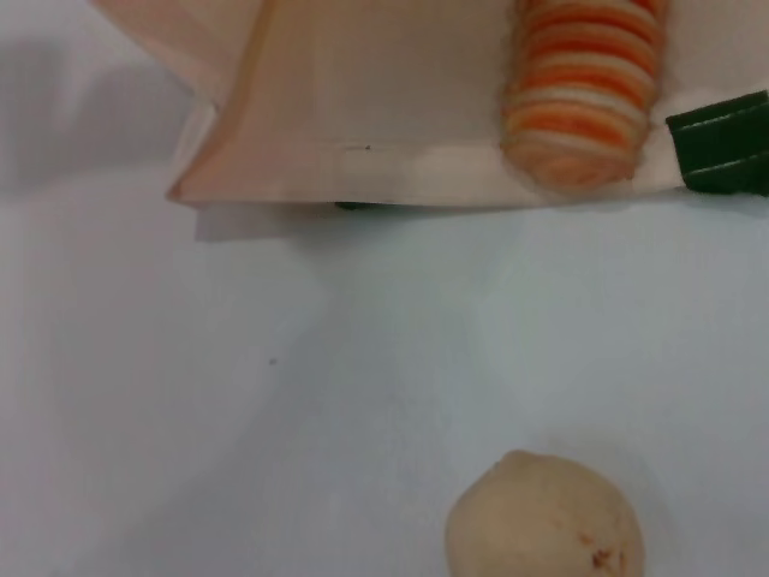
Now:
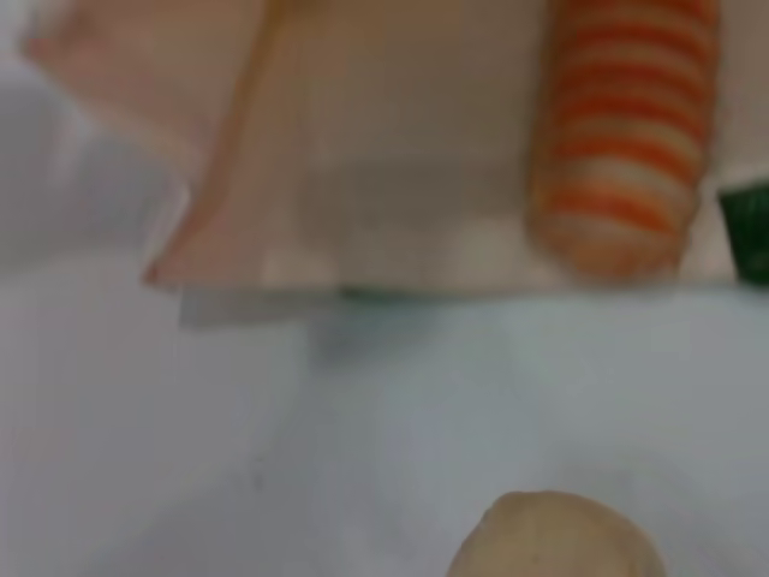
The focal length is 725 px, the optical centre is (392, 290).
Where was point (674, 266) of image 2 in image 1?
[628, 184]
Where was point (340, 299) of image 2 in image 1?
[338, 219]
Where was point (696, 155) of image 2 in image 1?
[647, 87]
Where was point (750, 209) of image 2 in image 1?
[694, 131]
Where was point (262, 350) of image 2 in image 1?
[269, 261]
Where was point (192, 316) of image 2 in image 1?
[207, 233]
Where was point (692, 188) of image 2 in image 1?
[645, 112]
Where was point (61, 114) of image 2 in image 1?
[83, 59]
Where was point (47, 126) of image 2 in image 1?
[70, 69]
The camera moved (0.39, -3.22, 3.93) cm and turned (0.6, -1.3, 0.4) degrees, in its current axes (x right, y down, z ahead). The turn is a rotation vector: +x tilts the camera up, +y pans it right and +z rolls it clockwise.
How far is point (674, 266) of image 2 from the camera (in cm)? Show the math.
Match in image 1: (628, 184)
Lens distortion: small
Corrected for the turn = (628, 184) rotated by (-0.6, 1.3, -0.4) degrees = (645, 189)
Disparity in y = 189 - 266 = -77 px
Pixels from centre = 189 - 290 = -101 px
Depth = (focal length × move down - pixels from centre × move ahead) / disparity = (725 × (-3.22) - (-101) × 3.93) / (-77) = (-2334.5 - (-396.93)) / (-77) = -1937.57 / (-77) = 25.2 cm
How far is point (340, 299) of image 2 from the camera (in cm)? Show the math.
Match in image 1: (338, 219)
Lens distortion: small
Corrected for the turn = (338, 219) rotated by (-0.6, 1.3, -0.4) degrees = (354, 227)
Disparity in y = 227 - 299 = -72 px
Pixels from centre = 227 - 290 = -63 px
Depth = (focal length × move down - pixels from centre × move ahead) / disparity = (725 × (-3.22) - (-63) × 3.93) / (-72) = (-2334.5 - (-247.59)) / (-72) = -2086.91 / (-72) = 29.0 cm
